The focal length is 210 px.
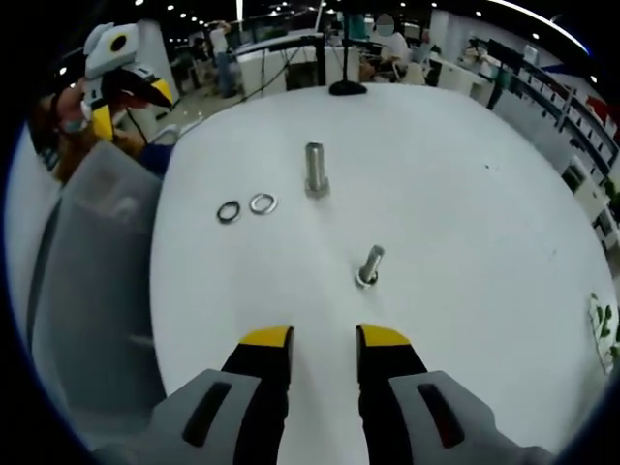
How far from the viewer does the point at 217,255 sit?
208 millimetres

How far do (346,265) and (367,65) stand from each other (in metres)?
2.179

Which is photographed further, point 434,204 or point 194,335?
point 434,204

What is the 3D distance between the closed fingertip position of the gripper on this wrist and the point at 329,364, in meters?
0.051

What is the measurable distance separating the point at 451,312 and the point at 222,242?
0.256 metres

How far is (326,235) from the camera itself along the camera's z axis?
216mm

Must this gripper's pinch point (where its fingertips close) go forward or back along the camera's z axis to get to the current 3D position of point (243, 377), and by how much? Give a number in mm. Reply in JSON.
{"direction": "back", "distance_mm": 66}

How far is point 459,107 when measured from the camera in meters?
0.475

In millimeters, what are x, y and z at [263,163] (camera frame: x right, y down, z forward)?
(-81, -109, 291)

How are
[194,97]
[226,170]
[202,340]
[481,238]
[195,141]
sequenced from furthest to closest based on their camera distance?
[194,97] > [195,141] > [226,170] > [481,238] > [202,340]

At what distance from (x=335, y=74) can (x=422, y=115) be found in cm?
169.1

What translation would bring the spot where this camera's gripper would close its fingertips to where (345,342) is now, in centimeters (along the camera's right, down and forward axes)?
(2.0, 3.0, 3.1)

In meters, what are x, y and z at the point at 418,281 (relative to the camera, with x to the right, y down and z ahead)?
(0.099, 0.046, 0.182)

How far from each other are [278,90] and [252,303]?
6.715 ft

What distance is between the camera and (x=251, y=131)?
356 mm

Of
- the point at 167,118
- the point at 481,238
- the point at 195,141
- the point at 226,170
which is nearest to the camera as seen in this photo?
the point at 481,238

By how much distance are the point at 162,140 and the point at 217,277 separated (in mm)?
1097

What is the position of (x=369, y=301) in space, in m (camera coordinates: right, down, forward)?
(0.047, 0.060, 0.175)

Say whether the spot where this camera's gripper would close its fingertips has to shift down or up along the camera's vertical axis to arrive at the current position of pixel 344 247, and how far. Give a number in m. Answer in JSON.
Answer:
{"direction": "up", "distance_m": 0.049}

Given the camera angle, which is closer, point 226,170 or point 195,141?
point 226,170

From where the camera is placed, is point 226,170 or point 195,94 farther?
point 195,94

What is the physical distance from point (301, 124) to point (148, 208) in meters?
0.324

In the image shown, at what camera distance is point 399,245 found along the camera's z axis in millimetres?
205

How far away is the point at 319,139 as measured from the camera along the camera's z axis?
1.052 ft

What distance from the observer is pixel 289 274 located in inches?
7.61

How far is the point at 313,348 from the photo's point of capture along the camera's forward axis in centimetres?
15.5

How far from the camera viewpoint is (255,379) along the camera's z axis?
6.0 centimetres
